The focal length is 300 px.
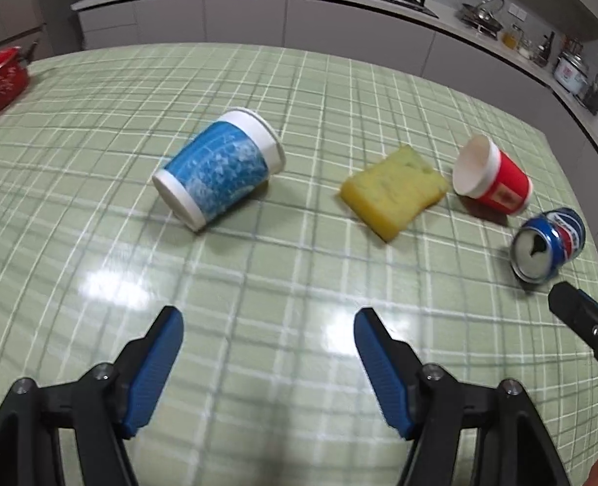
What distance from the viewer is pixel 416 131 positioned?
34.2 centimetres

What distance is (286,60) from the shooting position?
40.0 cm

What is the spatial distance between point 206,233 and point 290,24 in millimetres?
1498

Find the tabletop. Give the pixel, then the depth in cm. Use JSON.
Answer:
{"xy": [274, 254], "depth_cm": 22.4}

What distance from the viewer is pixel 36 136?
0.263 meters

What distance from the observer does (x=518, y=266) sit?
0.783ft

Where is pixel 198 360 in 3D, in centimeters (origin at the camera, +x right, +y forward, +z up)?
(-6.3, 17.5, -7.7)

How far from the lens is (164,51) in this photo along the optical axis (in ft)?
1.302

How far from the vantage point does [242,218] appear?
0.778ft

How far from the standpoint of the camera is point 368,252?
0.237 m

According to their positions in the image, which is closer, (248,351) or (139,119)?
(248,351)

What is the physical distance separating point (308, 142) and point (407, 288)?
0.176m

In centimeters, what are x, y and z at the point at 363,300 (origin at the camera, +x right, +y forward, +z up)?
(4.8, 21.4, -4.2)

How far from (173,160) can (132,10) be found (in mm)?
1789

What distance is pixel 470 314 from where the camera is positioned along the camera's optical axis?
0.218m

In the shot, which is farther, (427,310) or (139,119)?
(139,119)

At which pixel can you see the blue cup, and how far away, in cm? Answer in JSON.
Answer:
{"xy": [220, 168], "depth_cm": 19.4}

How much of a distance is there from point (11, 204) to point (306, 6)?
59.39 inches

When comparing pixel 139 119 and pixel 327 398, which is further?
pixel 139 119
